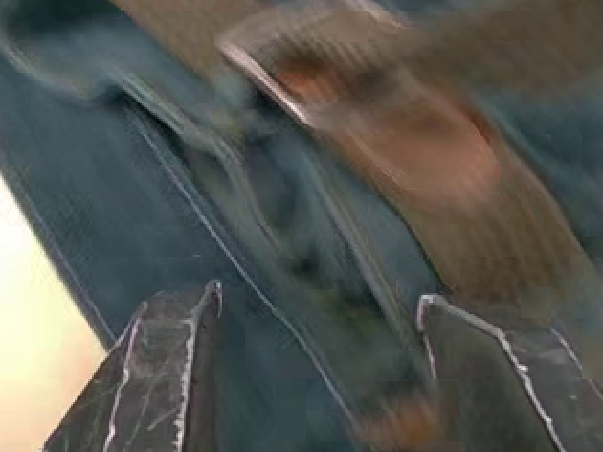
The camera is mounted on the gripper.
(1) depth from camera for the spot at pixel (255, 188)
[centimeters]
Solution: 16cm
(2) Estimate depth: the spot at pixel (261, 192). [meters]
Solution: 0.16m
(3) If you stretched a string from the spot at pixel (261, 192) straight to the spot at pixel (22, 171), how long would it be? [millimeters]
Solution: 59mm
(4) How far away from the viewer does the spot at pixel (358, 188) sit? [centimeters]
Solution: 15cm
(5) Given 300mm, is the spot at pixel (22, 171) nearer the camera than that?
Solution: yes
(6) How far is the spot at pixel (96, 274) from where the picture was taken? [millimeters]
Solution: 159mm
